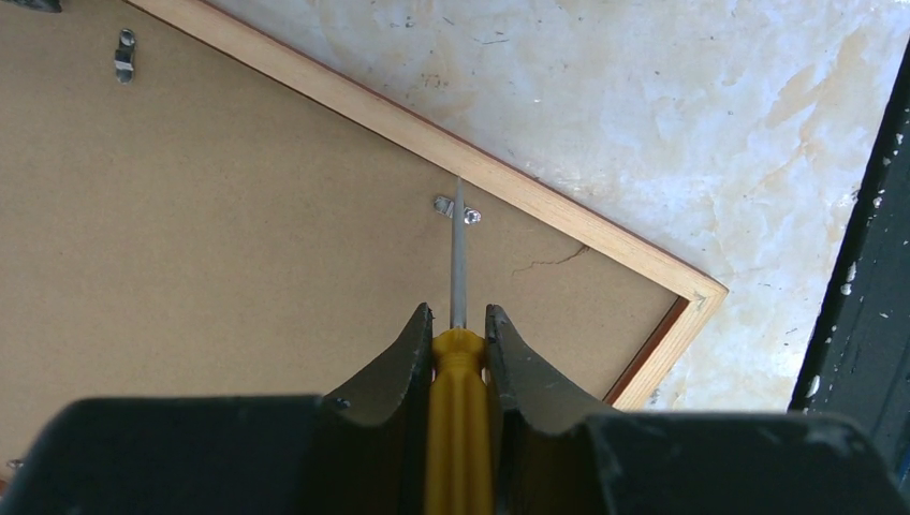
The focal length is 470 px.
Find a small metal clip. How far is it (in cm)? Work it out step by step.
Location: (125, 50)
Edges: (122, 82), (126, 29)
Size in the image = √((126 - 122)² + (82 - 29)²) = 53 px
True size ≈ 2.3 cm
Depth = focal length × true size / size in the image = 470 × 2.3 / 53 = 20.4 cm
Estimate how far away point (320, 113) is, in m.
0.214
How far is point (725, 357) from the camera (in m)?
0.255
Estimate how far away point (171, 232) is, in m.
0.235
